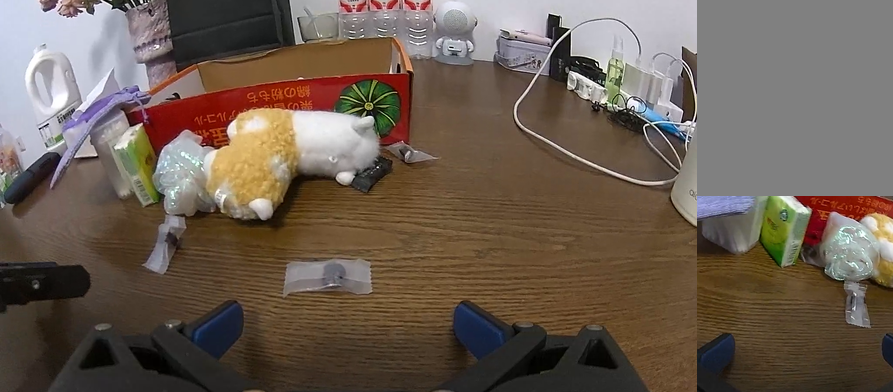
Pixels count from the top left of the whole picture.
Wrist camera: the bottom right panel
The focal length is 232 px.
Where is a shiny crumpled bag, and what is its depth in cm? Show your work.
Pixel: (849, 253)
Opposite edges: (840, 280), (859, 223)
Size in the image = √((859 - 840)² + (280 - 223)²) = 60 px
True size ≈ 6.1 cm
Distance = focal length · true size / size in the image = 232 · 6.1 / 60 = 23.6 cm
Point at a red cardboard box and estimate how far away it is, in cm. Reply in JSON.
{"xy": [860, 201], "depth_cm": 28.6}
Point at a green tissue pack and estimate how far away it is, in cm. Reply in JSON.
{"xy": [784, 227], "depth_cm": 20.5}
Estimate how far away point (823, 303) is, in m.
0.21
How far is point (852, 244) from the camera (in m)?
0.22
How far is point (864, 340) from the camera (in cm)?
19.1
